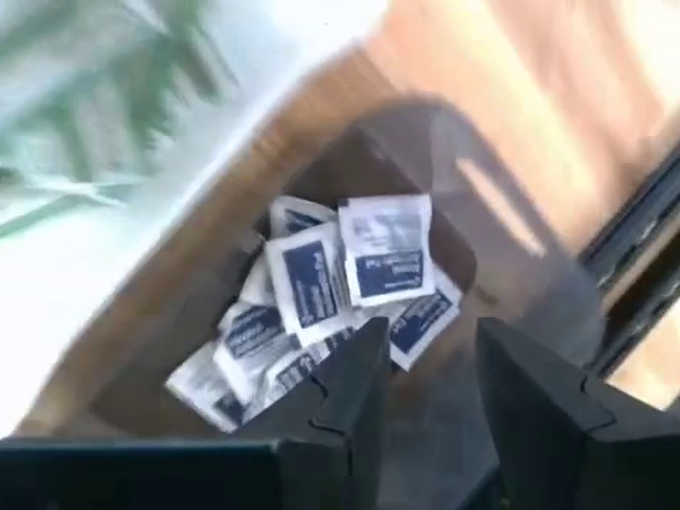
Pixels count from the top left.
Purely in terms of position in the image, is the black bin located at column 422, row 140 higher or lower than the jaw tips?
In the image, the black bin located at column 422, row 140 appears higher than the jaw tips.
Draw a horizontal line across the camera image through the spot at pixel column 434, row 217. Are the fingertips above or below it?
The fingertips appear below the spot at pixel column 434, row 217 in the camera image.
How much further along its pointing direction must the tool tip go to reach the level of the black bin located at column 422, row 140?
124 mm or so.
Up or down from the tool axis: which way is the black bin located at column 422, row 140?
It's up in the gripper's frame.
